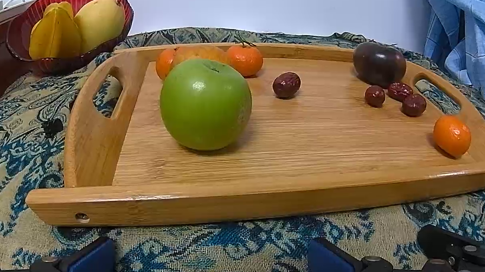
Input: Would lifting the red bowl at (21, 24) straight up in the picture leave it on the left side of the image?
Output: Yes.
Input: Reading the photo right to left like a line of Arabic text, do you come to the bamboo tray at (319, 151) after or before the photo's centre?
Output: Before.
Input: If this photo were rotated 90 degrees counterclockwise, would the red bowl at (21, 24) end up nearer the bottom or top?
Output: Bottom.
